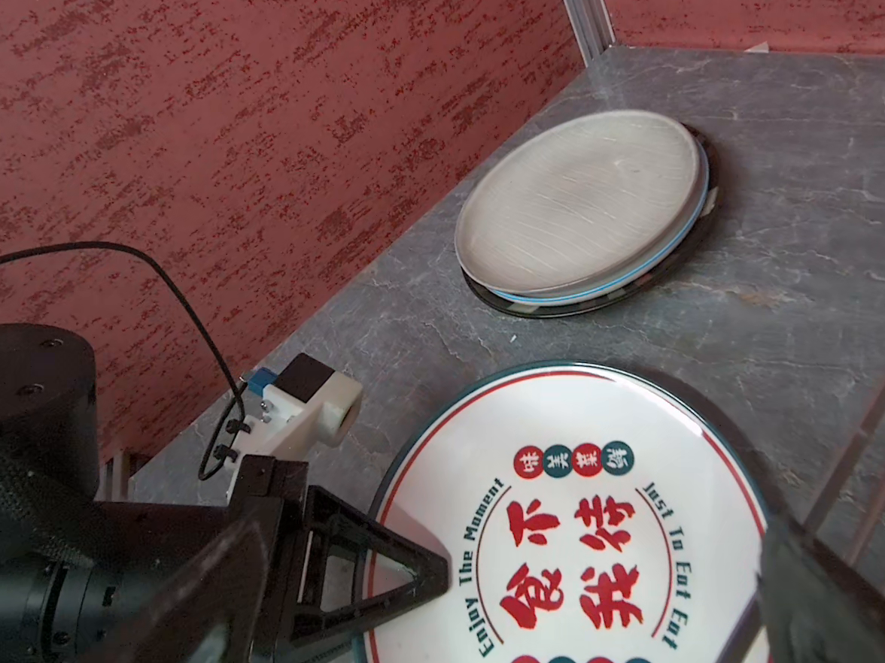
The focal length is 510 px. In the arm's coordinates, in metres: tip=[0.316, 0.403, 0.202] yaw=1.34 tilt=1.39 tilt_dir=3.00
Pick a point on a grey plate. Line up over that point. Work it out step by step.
Grey plate: at (579, 206)
Going straight down, the gripper lands: below the picture
Gap right in the picture ≈ 0.003 m
Gap up in the picture ≈ 0.313 m
Picture right, in the arm's axes = (cos(yaw), sin(yaw)) = (cos(1.34), sin(1.34)) = (0.229, 0.973)
Picture up, in the arm's axes = (-sin(yaw), cos(yaw)) = (-0.973, 0.229)
Move = gap right × picture right + gap up × picture up = 0.003 × (0.229, 0.973) + 0.313 × (-0.973, 0.229) = (-0.304, 0.075) m
Goal = tip + move = (0.316, 0.403) + (-0.304, 0.075) = (0.012, 0.478) m
Distance to move = √((-0.304)² + 0.075²) = 0.313 m
Lined up before moving (within 0.02 m)? 0.313 ≥ 0.02, so no
